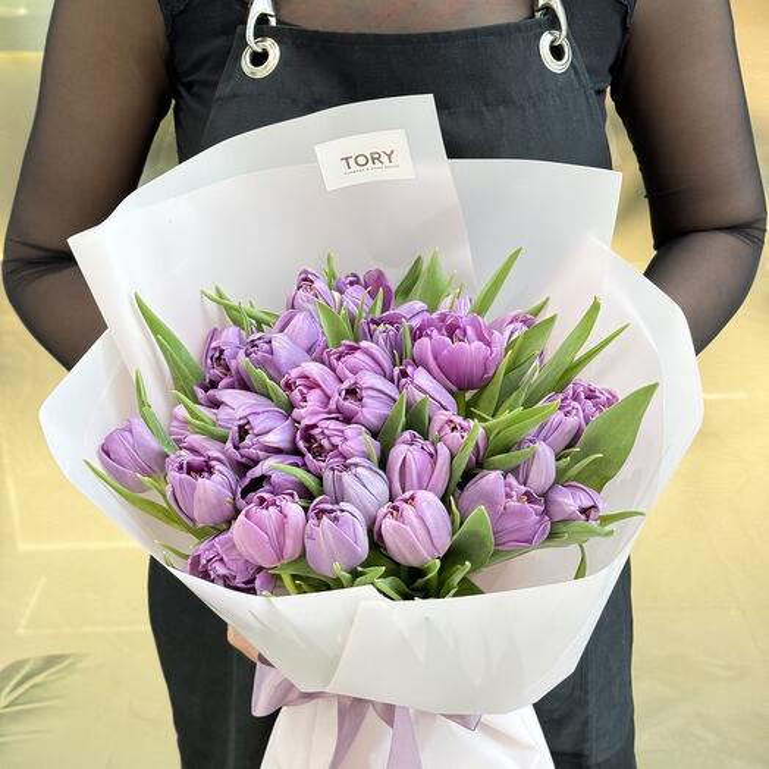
How far from the camera would you say the tulip bud @ (x=414, y=529) is? Measure in cm. A rough figure will do. Number only.
106
Distance from camera: which is greater, the green leaf @ (x=612, y=436) or the white wrapping paper?
white wrapping paper
which of the bouquet of tulips @ (x=376, y=436) and point (x=351, y=18) does the camera see from farther away
point (x=351, y=18)
Work out how far the tulip bud @ (x=414, y=529) is from the white wrapping paper @ (x=388, y=232). Measure in cm. A rough figure will do. Number only.
30
What distance is the white sticker from the camera at? Measure in cm. A rough figure will do. Number only.
125
what depth is the lilac tulip @ (x=458, y=350) at
Measure in cm. A rough figure will do. Number only.
110
